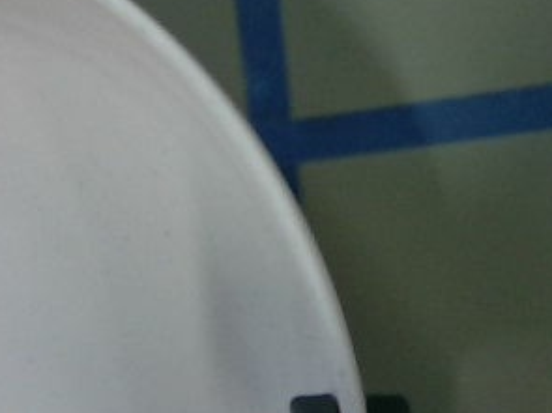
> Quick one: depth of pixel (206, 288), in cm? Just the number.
17.5
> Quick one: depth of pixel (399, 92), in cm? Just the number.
19.7
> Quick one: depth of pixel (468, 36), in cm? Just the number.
19.3
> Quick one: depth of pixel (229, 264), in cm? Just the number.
17.0
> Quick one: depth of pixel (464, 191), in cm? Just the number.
20.0
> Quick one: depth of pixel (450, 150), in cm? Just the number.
19.8
